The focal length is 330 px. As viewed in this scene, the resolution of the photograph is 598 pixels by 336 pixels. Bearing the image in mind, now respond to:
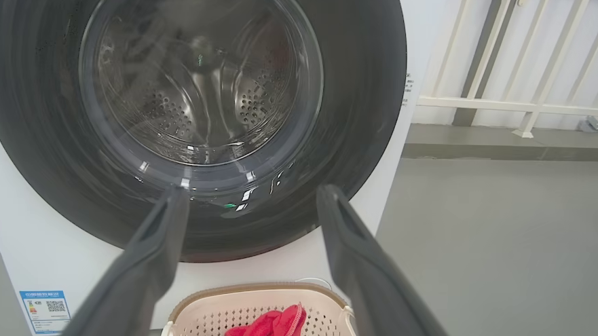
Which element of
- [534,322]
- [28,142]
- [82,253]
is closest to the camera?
[28,142]

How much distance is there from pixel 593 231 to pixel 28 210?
4.838 feet

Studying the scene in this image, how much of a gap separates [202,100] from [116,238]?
0.709 ft

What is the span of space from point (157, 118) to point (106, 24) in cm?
13.4

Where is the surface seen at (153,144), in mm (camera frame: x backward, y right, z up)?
(-433, -201, 32)

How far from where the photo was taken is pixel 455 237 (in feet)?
3.30

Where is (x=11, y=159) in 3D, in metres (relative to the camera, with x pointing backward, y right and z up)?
(-0.330, -0.329, 0.008)

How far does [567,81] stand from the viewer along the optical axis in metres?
1.56

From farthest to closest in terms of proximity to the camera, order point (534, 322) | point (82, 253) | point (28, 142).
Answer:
point (534, 322)
point (82, 253)
point (28, 142)

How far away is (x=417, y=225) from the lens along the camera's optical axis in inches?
40.54

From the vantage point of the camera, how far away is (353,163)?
1.447 ft

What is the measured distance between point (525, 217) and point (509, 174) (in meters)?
0.35

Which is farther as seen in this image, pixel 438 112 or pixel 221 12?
pixel 438 112

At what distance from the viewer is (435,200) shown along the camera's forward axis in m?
1.18

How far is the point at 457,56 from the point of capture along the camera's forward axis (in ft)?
5.00

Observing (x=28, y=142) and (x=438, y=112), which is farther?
(x=438, y=112)

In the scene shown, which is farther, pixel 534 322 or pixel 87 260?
pixel 534 322

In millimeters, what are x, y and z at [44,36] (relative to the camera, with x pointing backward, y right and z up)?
(-287, -257, 132)

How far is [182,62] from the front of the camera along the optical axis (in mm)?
393

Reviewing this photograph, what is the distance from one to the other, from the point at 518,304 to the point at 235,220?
71.0 centimetres

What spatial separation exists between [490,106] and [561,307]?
1015mm

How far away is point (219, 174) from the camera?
0.48 metres

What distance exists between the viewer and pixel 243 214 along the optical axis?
0.45 metres
